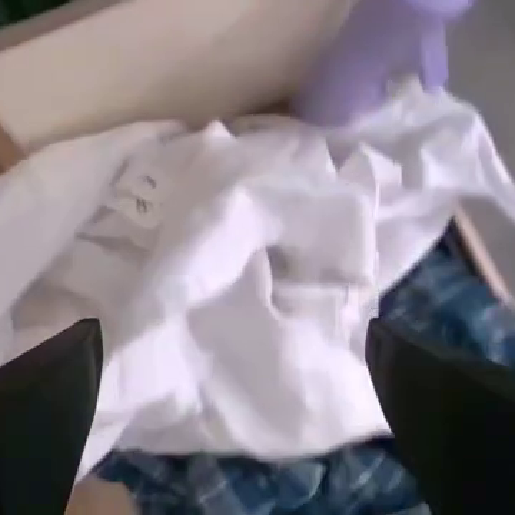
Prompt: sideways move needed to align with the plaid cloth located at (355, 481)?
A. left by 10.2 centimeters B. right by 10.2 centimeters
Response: B.

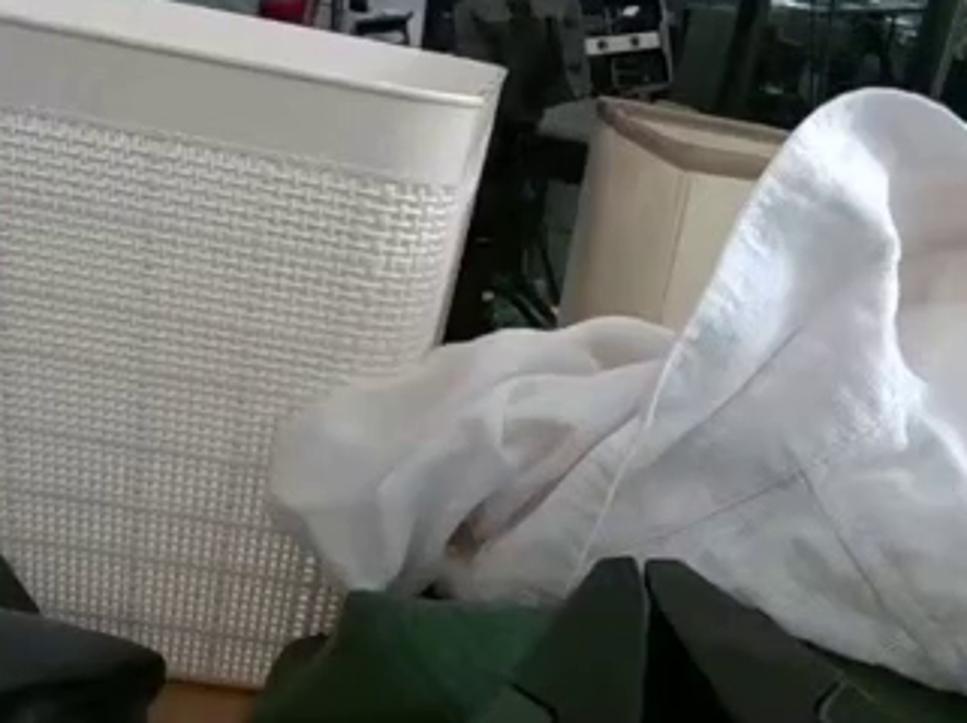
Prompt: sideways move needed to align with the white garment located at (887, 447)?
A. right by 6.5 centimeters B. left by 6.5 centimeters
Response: A.

